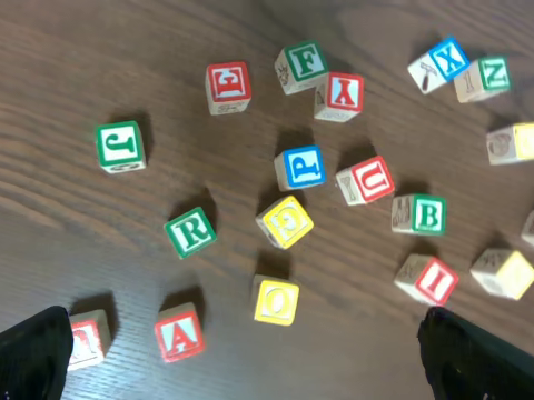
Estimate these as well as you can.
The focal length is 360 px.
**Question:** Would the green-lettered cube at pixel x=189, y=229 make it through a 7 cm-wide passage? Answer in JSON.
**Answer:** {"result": true}

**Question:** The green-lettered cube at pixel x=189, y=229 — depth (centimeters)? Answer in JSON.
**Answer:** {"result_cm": 26.1}

